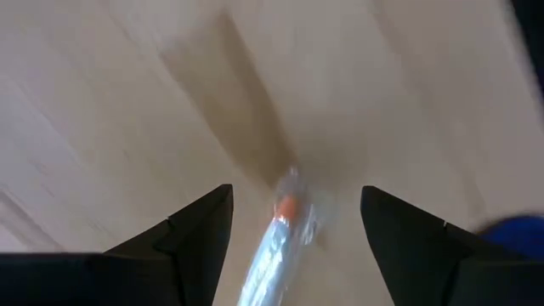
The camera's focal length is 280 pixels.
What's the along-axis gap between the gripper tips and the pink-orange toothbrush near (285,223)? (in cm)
0.8 centimeters
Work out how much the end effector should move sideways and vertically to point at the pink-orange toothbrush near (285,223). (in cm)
Left 0.5 centimeters and down 1.5 centimeters
